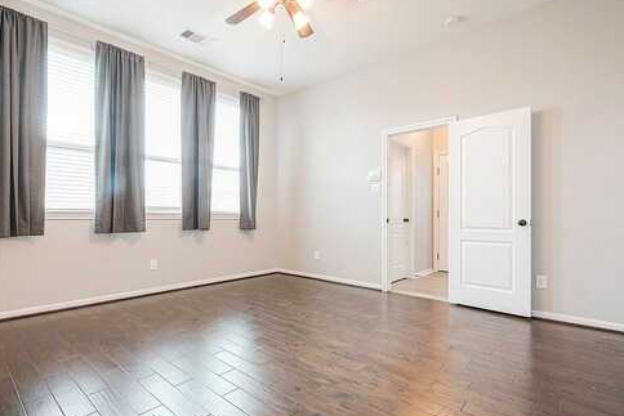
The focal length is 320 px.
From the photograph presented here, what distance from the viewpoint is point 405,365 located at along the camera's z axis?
219 cm

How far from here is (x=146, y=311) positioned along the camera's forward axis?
319 cm

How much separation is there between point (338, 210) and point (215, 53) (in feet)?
9.06

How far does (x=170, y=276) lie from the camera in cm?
407

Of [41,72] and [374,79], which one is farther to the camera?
[374,79]

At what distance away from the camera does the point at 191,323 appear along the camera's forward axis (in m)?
2.86

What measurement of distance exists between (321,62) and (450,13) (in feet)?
5.43

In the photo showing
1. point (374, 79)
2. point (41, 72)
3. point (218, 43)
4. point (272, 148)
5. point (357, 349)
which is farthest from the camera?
point (272, 148)

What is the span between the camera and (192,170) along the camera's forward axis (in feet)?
14.0

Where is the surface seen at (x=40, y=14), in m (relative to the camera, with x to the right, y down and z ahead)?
(-2.72, -1.93, 3.03)

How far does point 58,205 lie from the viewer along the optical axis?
3.12 meters

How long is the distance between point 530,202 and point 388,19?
237 cm

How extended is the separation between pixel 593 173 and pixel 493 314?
160 cm

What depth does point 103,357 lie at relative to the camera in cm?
211

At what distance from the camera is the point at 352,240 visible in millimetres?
4787

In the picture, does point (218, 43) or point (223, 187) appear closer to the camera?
point (218, 43)

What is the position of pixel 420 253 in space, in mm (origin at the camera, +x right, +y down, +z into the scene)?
(1909, 818, 5951)

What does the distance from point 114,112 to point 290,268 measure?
3485 mm

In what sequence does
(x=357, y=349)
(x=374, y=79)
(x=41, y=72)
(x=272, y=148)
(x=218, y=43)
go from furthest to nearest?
(x=272, y=148) > (x=374, y=79) > (x=218, y=43) > (x=41, y=72) > (x=357, y=349)

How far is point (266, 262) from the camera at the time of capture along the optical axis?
551 centimetres

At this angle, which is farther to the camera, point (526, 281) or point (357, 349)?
point (526, 281)

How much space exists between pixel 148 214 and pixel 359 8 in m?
3.30

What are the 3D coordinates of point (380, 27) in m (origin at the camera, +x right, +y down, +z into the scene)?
(0.74, -2.00, 3.72)
